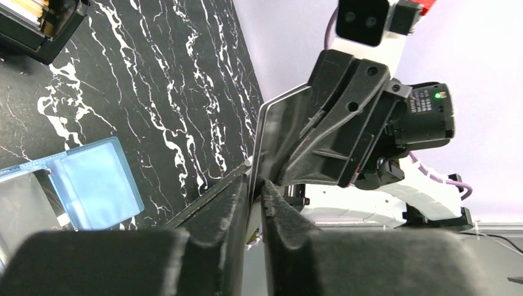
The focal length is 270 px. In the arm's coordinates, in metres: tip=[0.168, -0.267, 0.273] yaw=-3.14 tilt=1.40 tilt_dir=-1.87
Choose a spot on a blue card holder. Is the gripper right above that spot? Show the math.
Blue card holder: pixel (91, 179)
Where the gripper would land: (39, 210)
Gap right in the image ≈ 0.035 m
Gap up in the image ≈ 0.038 m
Image right, in the arm's axes = (cos(yaw), sin(yaw)) = (cos(-3.14), sin(-3.14)) = (-1.000, -0.002)
Image up, in the arm's axes = (-sin(yaw), cos(yaw)) = (0.002, -1.000)
Move = gap right × image right + gap up × image up = 0.035 × (-1.000, -0.002) + 0.038 × (0.002, -1.000) = (-0.035, -0.038) m
Goal = tip + move = (0.168, -0.267) + (-0.035, -0.038) = (0.133, -0.305) m
Distance to move = √((-0.035)² + (-0.038)²) = 0.052 m
Lined up (within 0.02 m)? 0.052 ≥ 0.02, so no
